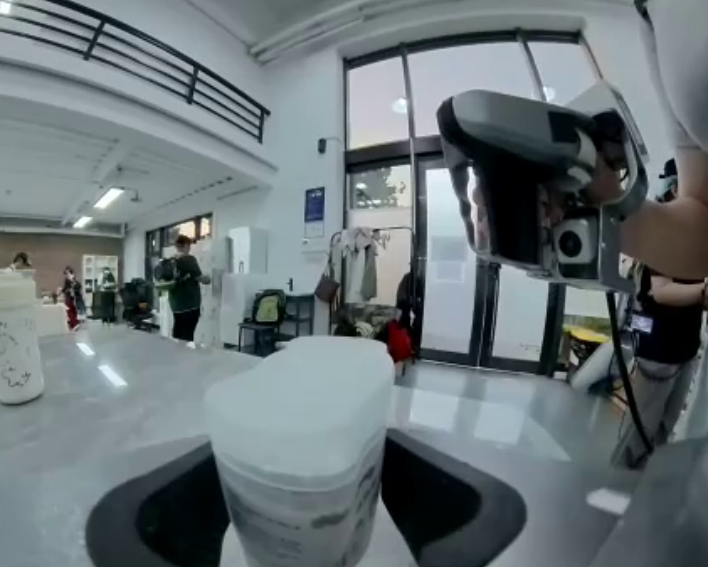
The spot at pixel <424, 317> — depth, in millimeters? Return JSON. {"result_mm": 3112}
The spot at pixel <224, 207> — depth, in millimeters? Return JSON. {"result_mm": 3999}
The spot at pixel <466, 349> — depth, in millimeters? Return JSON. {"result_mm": 2932}
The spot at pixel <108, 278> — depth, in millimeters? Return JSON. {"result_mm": 4210}
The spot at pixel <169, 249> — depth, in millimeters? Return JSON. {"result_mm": 4732}
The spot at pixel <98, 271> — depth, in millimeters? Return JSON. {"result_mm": 4230}
